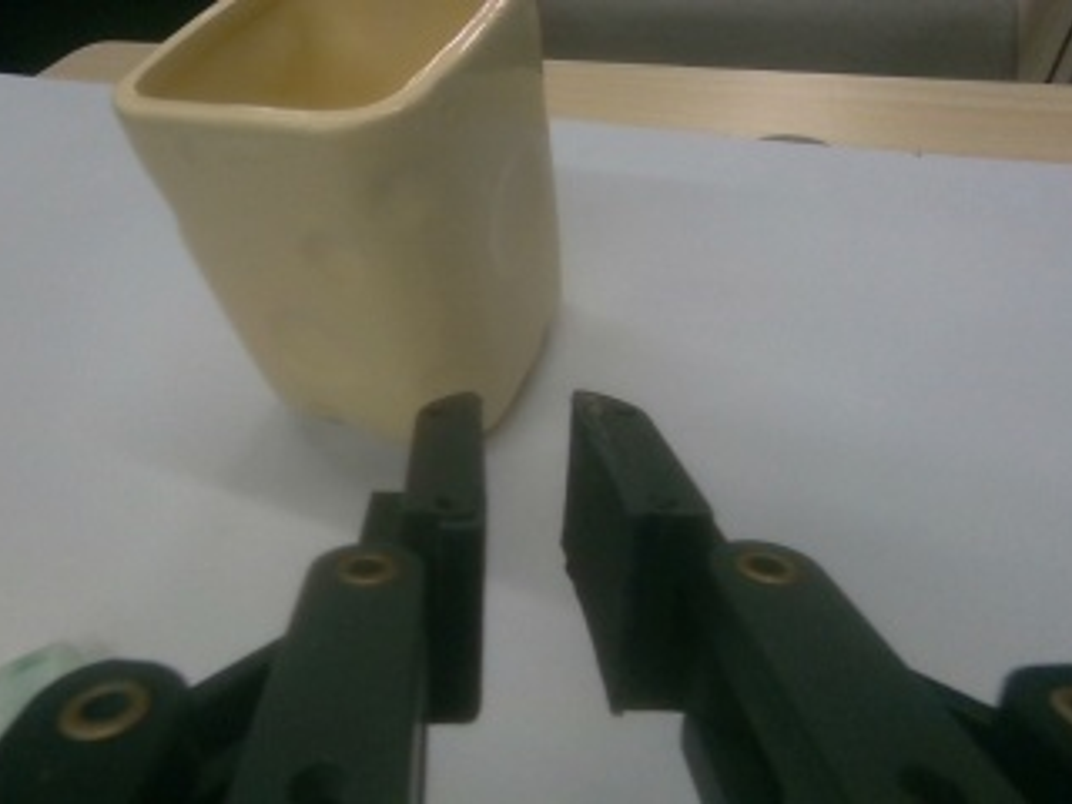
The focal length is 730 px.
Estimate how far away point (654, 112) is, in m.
0.370
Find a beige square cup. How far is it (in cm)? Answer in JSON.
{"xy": [333, 118], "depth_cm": 14.4}
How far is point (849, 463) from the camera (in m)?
0.198
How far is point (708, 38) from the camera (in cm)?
174.7
